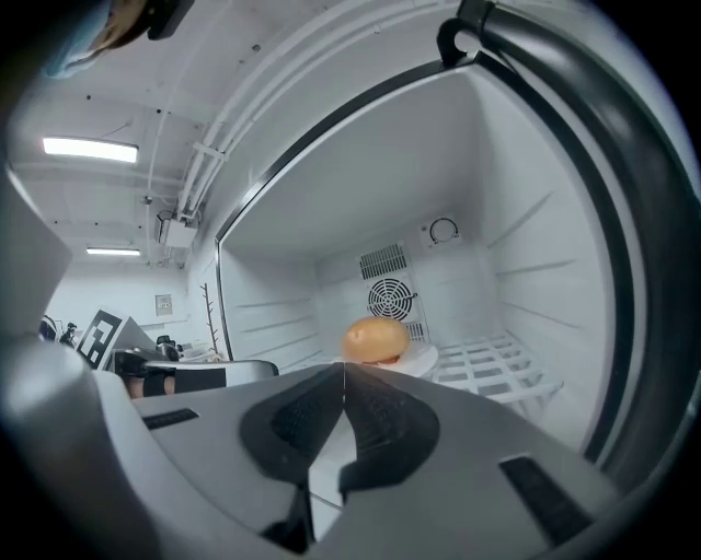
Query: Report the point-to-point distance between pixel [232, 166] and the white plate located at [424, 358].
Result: 2.675 m
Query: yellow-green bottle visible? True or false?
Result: false
